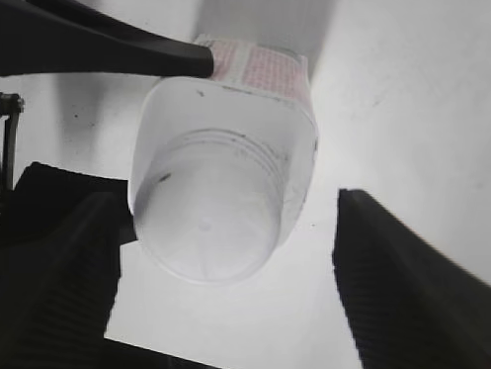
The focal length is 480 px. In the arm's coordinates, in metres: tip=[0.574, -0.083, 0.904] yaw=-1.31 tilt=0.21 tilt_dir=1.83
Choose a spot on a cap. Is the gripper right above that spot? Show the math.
Cap: pixel (211, 222)
Going straight down, the gripper lands at: (231, 217)
Offset right in the image ~ -0.005 m
Offset up in the image ~ -0.002 m
Image right, in the arm's axes = (cos(yaw), sin(yaw)) = (cos(-1.31), sin(-1.31)) = (0.258, -0.966)
Image up, in the arm's axes = (-sin(yaw), cos(yaw)) = (0.966, 0.258)
Move = offset right * image right + offset up * image up = -0.005 * (0.258, -0.966) + (-0.002) * (0.966, 0.258) = (-0.003, 0.004) m
Goal = tip + move = (0.574, -0.083) + (-0.003, 0.004) = (0.571, -0.079) m
Length of the move = sqrt((-0.003)**2 + 0.004**2) = 0.005 m
Lined up (within 0.02 m)? 0.005 < 0.02, so yes
